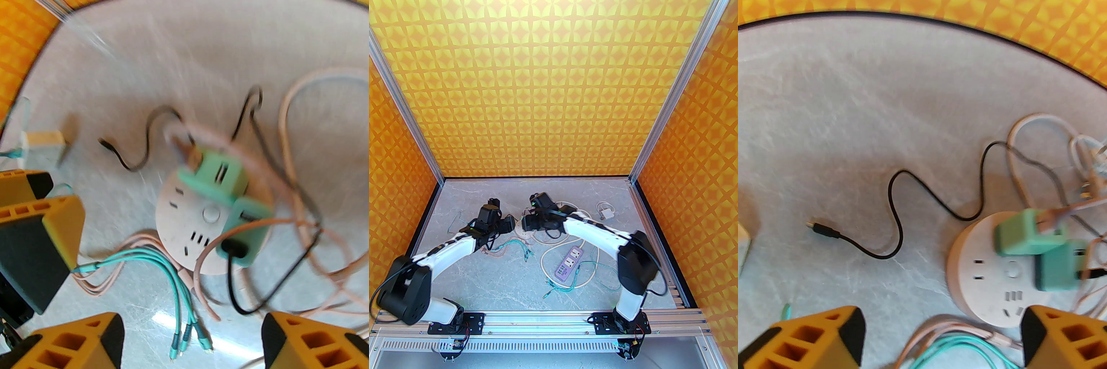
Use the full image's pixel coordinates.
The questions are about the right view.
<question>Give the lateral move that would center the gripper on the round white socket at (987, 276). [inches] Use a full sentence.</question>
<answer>Seen from the wrist camera, the round white socket at (987, 276) is offset from the fingertips by 1.9 inches right.</answer>
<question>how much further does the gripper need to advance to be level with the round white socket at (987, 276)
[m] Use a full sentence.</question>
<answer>Along where the gripper points, the separation between its tips and the round white socket at (987, 276) is 0.070 meters.</answer>
